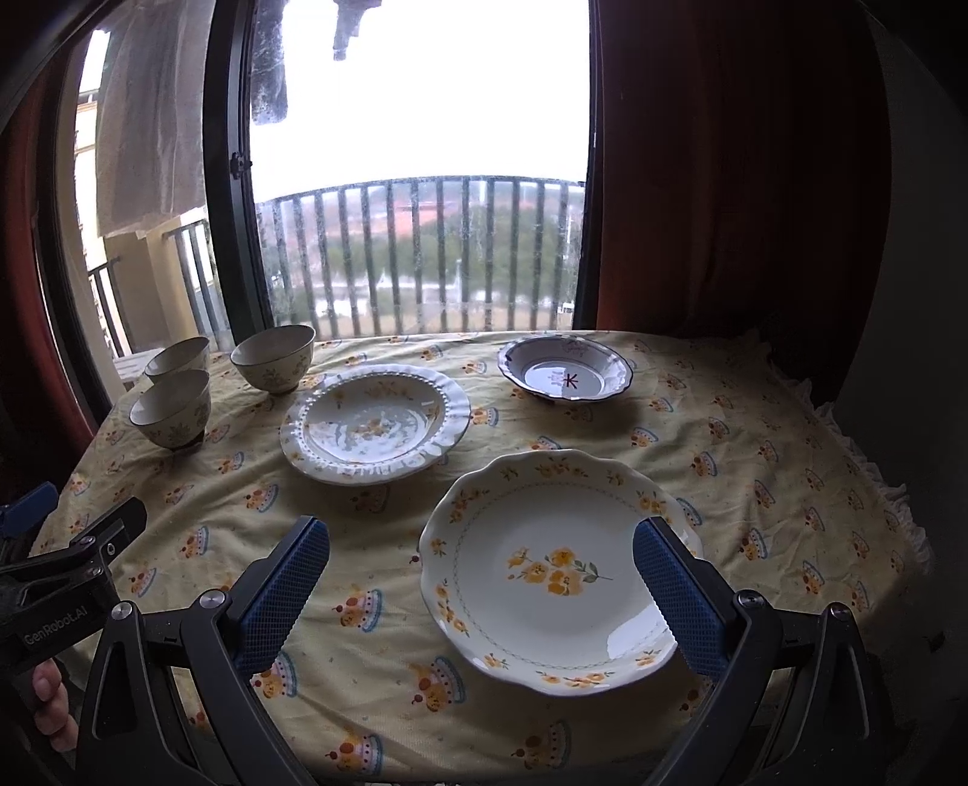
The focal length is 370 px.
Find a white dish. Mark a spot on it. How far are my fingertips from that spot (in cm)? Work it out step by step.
Where the fingertips would meet: pixel (484, 517), depth ≈ 12.9 cm
White dish: pixel (556, 367), depth ≈ 51.4 cm
Ahead = object depth - fingertip depth = 51.4 - 12.9 = 38.5 cm
Right of the fingertips ≈ 10.4 cm
Down from the fingertips ≈ -10.4 cm
Total distance = √(ahead² + right² + down²) = √(38.5² + 10.4² + (-10.4)²) = 41.2 cm
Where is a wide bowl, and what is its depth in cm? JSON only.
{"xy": [273, 367], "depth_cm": 40.8}
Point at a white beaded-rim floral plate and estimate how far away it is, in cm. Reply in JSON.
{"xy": [371, 424], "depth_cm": 40.9}
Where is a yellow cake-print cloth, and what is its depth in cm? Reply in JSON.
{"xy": [368, 691], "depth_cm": 18.6}
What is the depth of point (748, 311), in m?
0.57
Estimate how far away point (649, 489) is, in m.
0.29
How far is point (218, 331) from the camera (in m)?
2.13
